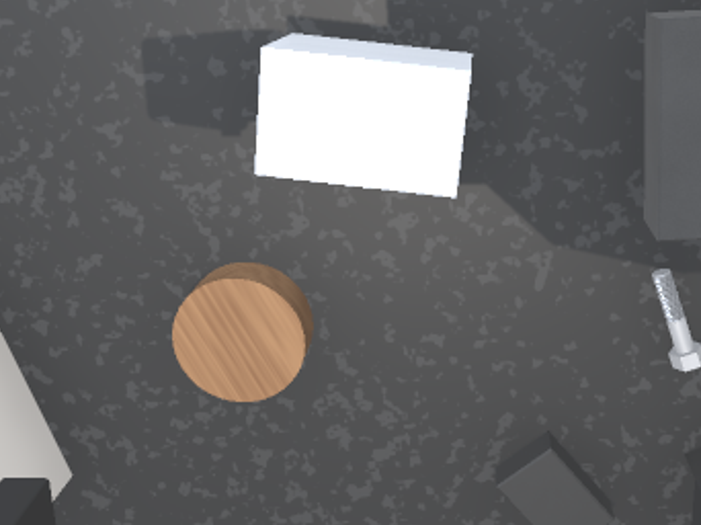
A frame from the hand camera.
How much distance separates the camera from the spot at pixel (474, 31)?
~35.8 centimetres.
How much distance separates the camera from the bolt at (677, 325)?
~37.6 centimetres.
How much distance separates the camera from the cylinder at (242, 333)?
~39.0 centimetres.
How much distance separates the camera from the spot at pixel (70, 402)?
~43.6 centimetres.
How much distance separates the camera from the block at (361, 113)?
~31.8 centimetres.
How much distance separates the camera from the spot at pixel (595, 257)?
~38.1 centimetres.
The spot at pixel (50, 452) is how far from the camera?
~43.6 centimetres.
